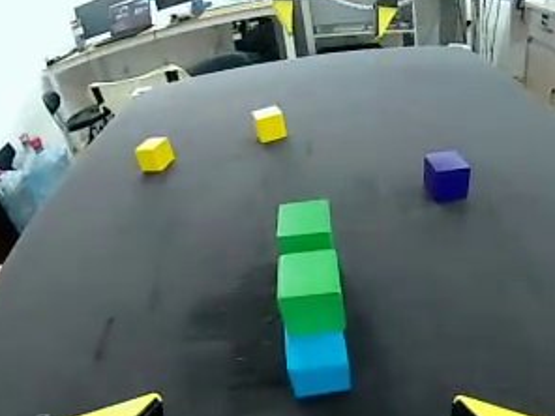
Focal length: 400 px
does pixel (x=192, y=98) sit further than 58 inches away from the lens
No
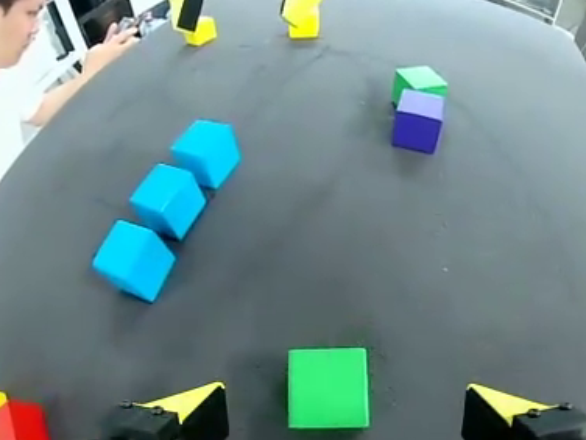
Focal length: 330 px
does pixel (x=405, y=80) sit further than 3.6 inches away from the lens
Yes
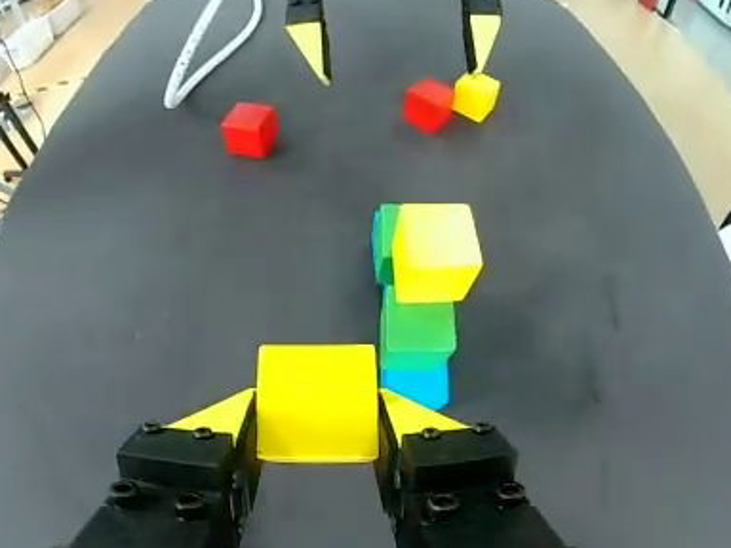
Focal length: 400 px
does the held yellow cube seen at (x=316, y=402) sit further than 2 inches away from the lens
Yes
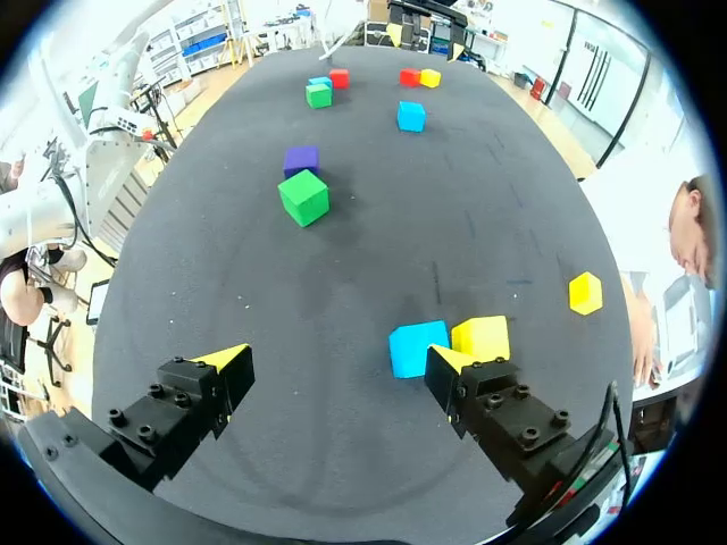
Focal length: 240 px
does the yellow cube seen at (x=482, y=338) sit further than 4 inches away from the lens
Yes
